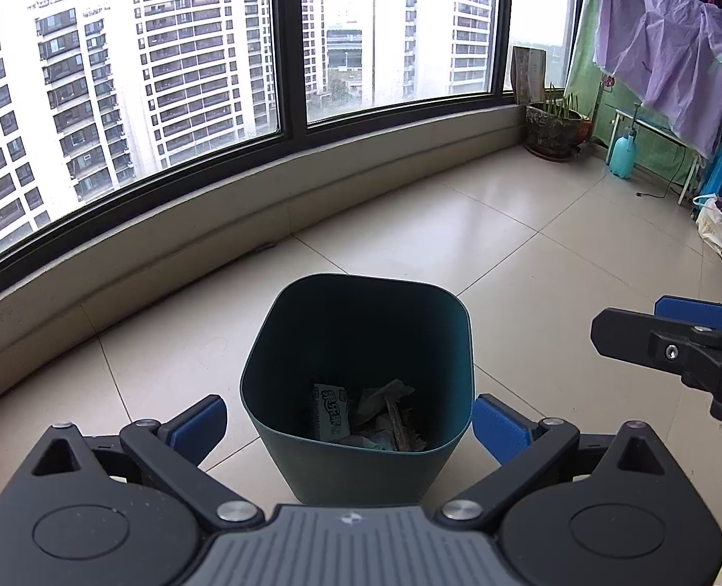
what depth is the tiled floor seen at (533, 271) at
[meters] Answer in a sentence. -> In camera coordinates, the tiled floor seen at (533, 271) has a depth of 0.768 m.
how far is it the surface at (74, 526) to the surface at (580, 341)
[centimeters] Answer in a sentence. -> A straight line from the surface at (74, 526) to the surface at (580, 341) would be 73.3 cm long.
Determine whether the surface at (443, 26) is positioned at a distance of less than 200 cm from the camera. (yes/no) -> Yes
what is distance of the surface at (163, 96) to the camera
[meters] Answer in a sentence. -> From the lens, the surface at (163, 96) is about 0.544 m away.
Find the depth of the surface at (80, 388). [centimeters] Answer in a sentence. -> In this image, the depth of the surface at (80, 388) is roughly 53.2 cm.
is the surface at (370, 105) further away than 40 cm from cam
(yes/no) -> Yes
